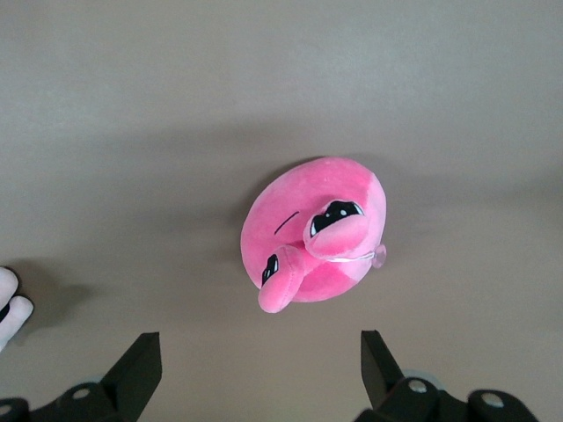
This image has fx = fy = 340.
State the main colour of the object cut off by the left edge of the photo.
white

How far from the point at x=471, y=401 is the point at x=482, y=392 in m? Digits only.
0.007

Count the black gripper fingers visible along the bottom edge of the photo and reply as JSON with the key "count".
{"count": 2}

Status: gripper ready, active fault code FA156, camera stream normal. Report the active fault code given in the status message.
FA156

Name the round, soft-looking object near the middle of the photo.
a plush toy

